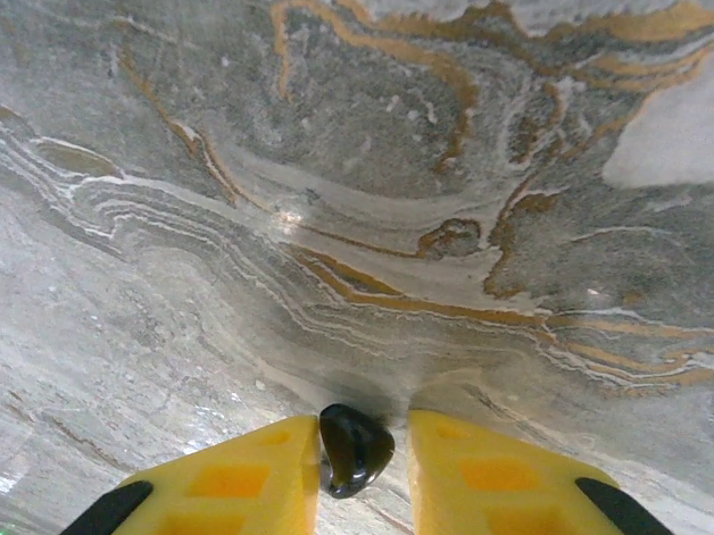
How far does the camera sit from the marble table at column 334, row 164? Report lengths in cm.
Approx. 6.5 cm
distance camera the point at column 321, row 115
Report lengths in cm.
Approx. 6.1 cm
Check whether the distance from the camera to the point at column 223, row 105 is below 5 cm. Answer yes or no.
No
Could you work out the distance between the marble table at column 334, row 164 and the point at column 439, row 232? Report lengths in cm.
Approx. 1.9 cm
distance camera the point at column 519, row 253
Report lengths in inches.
Approx. 2.6 in
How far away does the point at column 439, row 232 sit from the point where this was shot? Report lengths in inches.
Approx. 2.6 in
